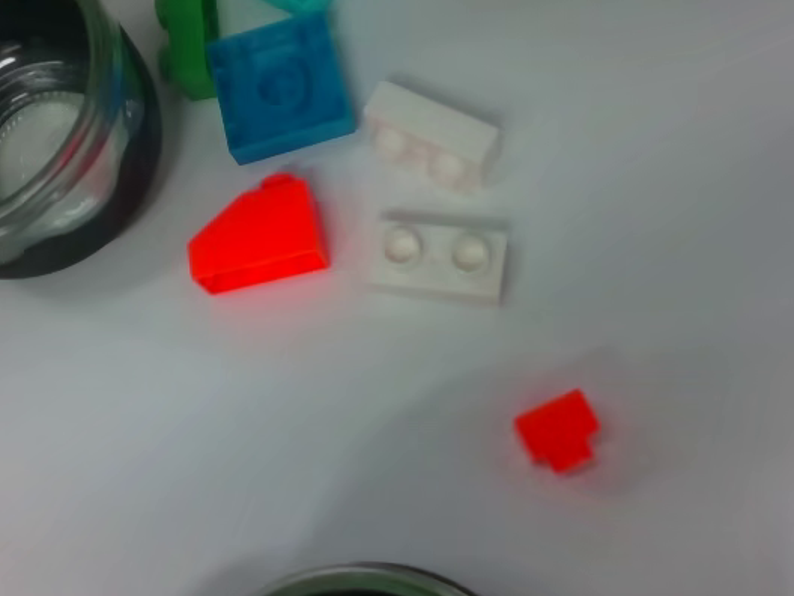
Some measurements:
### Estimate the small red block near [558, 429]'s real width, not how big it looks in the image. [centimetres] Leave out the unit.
1.7

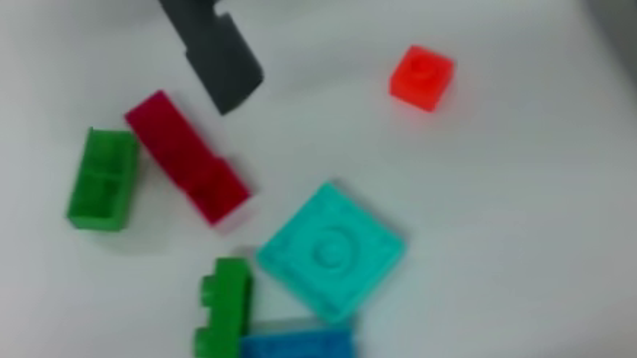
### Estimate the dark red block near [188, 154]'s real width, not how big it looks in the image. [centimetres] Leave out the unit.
1.6

